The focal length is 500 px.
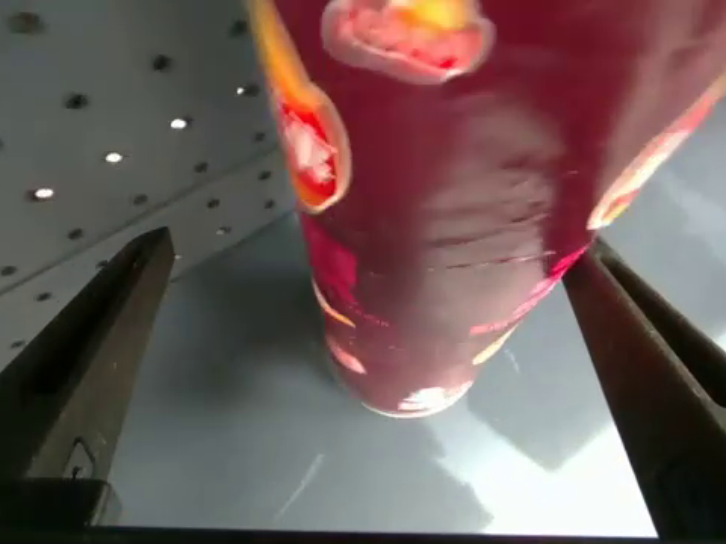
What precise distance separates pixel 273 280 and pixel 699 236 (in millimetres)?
204

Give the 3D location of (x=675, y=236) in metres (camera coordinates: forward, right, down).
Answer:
(0.251, 0.148, -0.017)

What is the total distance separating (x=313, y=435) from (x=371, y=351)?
78 millimetres

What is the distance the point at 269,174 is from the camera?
0.197 metres

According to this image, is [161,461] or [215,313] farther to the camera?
[215,313]

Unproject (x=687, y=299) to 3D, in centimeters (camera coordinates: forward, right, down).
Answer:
(23.8, 14.6, 1.3)

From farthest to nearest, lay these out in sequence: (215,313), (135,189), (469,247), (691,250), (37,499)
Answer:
(691,250) > (215,313) > (135,189) > (469,247) > (37,499)

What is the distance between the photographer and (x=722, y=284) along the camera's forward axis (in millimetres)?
243

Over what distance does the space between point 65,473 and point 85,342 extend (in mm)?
22

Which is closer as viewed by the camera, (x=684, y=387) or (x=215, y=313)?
(x=684, y=387)

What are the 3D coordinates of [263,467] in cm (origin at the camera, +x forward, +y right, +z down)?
(18.8, -3.9, 7.5)

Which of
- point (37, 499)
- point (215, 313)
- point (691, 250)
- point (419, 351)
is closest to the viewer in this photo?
point (37, 499)

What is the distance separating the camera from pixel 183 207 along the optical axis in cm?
17.8

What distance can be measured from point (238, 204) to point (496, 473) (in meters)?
0.148

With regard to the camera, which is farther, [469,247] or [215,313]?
[215,313]

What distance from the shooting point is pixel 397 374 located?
0.477 feet

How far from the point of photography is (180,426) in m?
0.190

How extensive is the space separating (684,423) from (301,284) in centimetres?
15.5

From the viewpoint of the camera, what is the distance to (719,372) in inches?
3.61

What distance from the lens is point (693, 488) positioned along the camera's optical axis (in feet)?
0.280

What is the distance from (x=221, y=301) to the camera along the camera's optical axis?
209mm

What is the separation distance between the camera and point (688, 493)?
8.6cm

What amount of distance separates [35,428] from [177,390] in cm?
13.4
